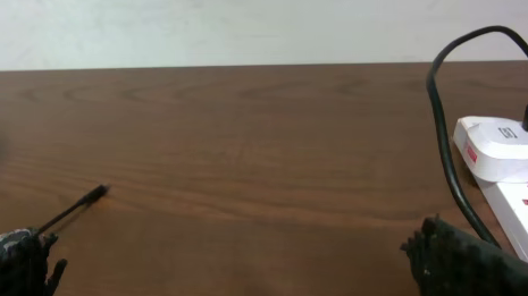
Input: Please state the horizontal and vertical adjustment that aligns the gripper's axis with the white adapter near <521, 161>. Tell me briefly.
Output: You'd move 23.7 cm to the right and 7.5 cm down.
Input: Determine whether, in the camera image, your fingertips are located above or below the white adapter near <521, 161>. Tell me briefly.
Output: The fingertips appear below the white adapter near <521, 161> in the camera image.
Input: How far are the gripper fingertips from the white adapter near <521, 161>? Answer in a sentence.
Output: From the end effector fingertips to the white adapter near <521, 161> it is 30.8 cm.
